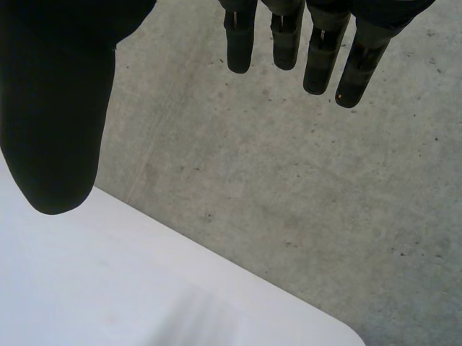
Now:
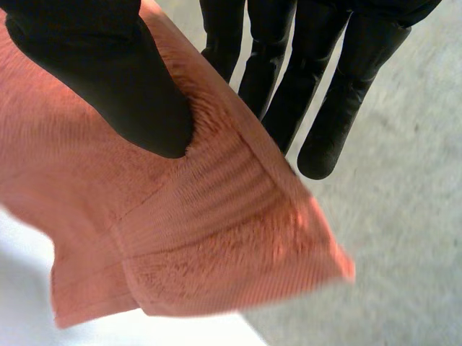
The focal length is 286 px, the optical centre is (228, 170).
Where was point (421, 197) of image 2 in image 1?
[396, 106]
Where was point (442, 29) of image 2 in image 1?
out of view
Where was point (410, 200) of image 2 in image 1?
[386, 113]
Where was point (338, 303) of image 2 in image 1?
[349, 232]
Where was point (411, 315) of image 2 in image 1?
[416, 219]
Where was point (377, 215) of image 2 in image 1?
[361, 137]
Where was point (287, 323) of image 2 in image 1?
[307, 269]
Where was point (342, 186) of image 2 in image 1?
[321, 120]
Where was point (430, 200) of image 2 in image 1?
[404, 107]
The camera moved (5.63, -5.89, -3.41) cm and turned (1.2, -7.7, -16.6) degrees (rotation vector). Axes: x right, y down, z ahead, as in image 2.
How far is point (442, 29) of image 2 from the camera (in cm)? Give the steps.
In image 1: out of view, so can't triangulate
Depth ≈ 55.6 cm
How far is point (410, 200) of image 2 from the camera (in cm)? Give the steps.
In image 1: (386, 113)
Lens distortion: small
Corrected for the turn = (386, 113) rotated by (-1.2, 7.7, 16.6) degrees = (450, 172)
Disparity in x = 450 - 410 = 40 px
Pixels from centre = 450 - 228 = 222 px
Depth = (focal length * move right - pixels from centre * move ahead) / disparity = (286 * 5.63 - 222 * (-3.41)) / 40 = (1610.18 - (-757.02)) / 40 = 2367.2 / 40 = 59.2 cm
